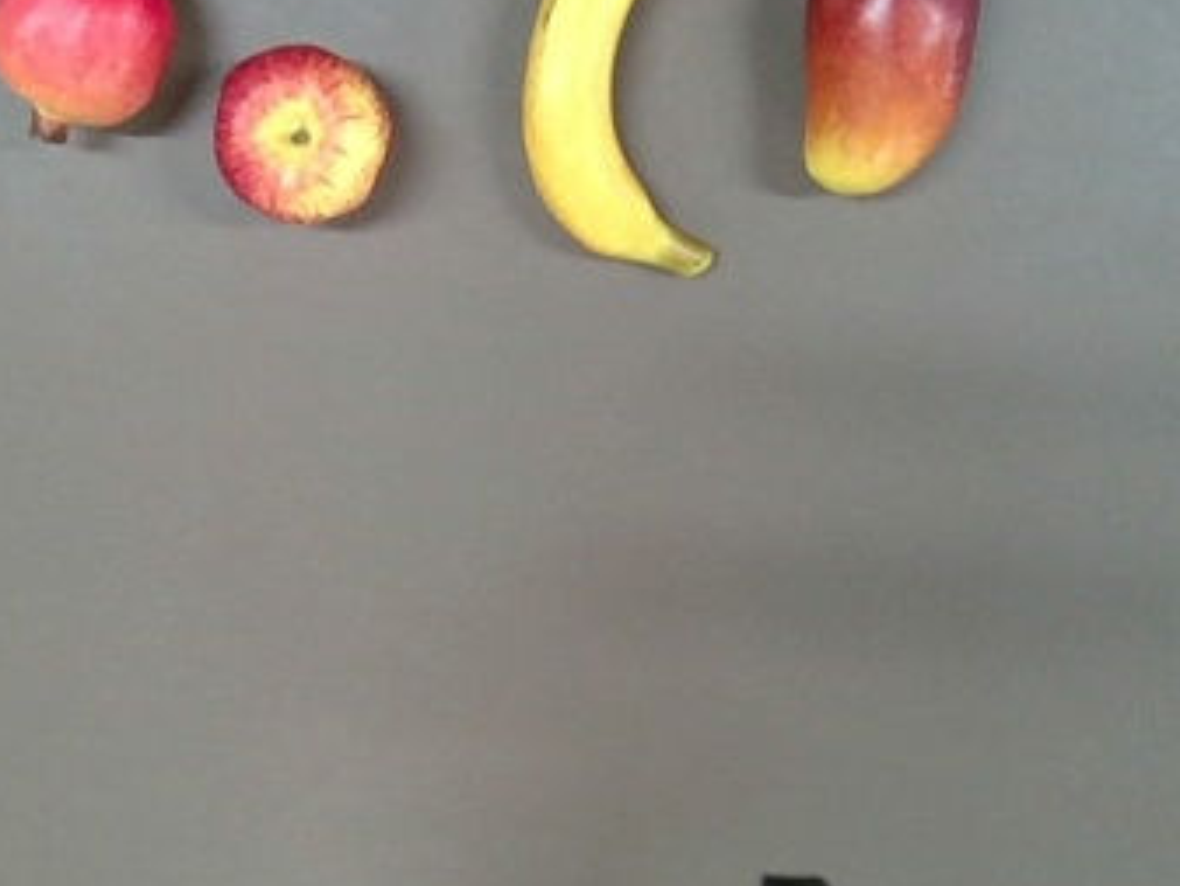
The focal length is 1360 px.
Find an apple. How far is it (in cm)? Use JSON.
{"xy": [302, 124], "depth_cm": 54.7}
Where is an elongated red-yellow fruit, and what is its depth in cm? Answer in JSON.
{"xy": [894, 1], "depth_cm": 52.5}
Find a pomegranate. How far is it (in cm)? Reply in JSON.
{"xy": [85, 8], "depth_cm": 53.5}
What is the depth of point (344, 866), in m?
0.68
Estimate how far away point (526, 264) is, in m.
0.61
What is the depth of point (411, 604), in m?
0.65
